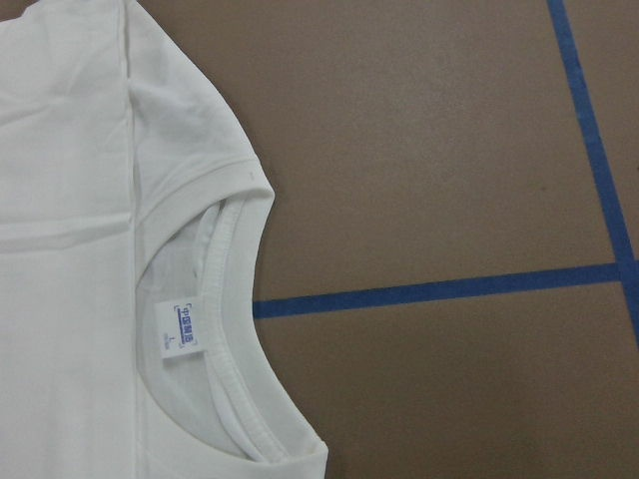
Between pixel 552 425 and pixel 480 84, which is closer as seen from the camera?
pixel 552 425

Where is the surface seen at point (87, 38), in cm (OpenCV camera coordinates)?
(-16.2, -13.9, 32.0)

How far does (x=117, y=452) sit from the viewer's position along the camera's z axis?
24.3 centimetres

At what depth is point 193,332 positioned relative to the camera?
256 millimetres

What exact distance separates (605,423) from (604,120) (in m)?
0.169

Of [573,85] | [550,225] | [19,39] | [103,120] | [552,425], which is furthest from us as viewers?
[19,39]

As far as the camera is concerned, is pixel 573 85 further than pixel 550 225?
Yes

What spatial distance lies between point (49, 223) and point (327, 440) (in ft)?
0.693

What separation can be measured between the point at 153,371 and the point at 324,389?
0.095 metres

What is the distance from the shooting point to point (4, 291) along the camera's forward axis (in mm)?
274

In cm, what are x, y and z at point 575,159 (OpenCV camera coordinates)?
(14.7, -4.5, 26.6)

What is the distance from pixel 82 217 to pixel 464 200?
0.230 meters

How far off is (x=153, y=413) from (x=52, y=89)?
0.226m

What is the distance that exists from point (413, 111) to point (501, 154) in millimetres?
58

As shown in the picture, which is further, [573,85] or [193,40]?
[193,40]

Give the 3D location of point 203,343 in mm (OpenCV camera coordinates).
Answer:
(-65, 58, 254)

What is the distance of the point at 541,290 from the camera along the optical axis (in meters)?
0.248

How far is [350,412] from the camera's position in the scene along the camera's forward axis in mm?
241

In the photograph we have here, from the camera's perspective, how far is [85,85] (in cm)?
31.1

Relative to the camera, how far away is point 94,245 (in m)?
0.278

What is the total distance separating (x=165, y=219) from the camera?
0.914 ft

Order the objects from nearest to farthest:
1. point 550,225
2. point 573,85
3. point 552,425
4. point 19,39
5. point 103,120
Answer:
point 552,425 < point 550,225 < point 573,85 < point 103,120 < point 19,39

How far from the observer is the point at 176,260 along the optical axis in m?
0.269
